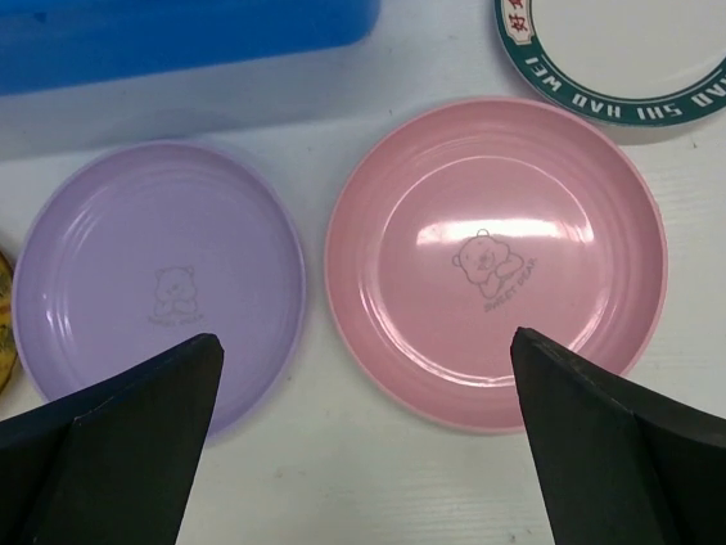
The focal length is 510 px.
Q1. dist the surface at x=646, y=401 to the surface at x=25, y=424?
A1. Roughly 4.2 inches.

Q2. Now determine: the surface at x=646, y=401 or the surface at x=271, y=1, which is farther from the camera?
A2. The surface at x=271, y=1.

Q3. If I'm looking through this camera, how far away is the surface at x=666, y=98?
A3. Roughly 12.2 inches.

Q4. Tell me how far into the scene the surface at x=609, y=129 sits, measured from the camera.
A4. Roughly 12.6 inches.

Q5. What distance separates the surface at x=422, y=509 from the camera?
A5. Roughly 12.3 inches.

